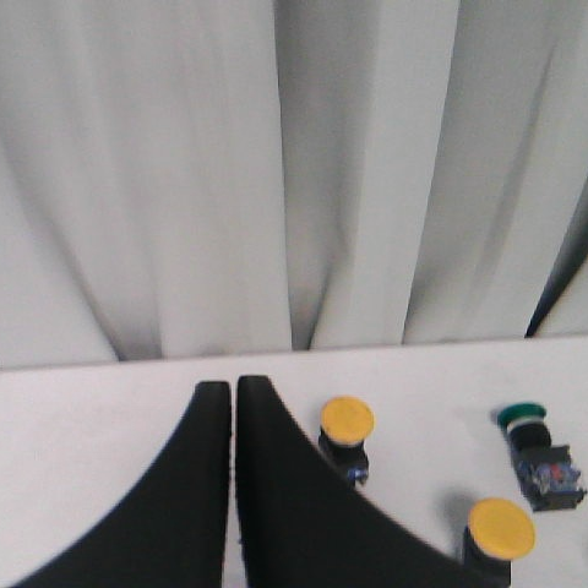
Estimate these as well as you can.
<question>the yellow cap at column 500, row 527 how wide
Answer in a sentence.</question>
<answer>The yellow cap at column 500, row 527 has a width of 1.5 in.</answer>
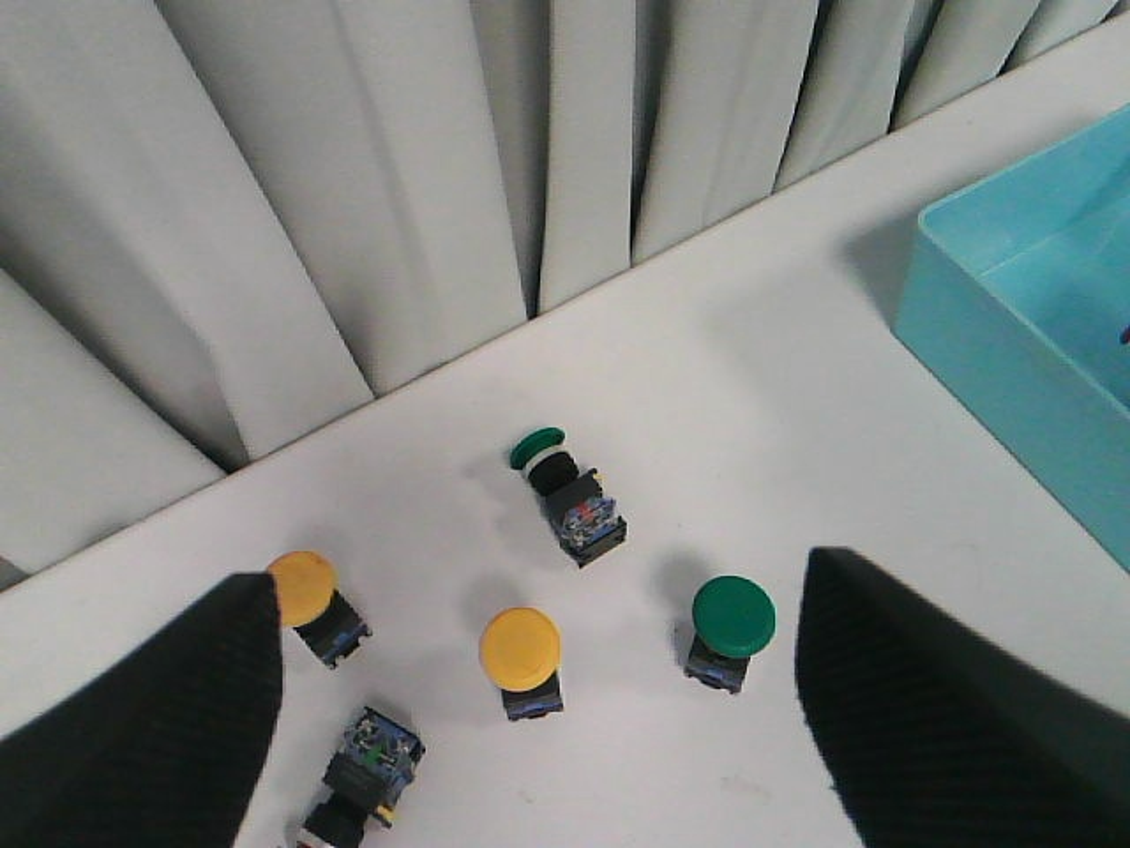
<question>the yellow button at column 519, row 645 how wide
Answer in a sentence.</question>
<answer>The yellow button at column 519, row 645 has a width of 1.5 in.</answer>
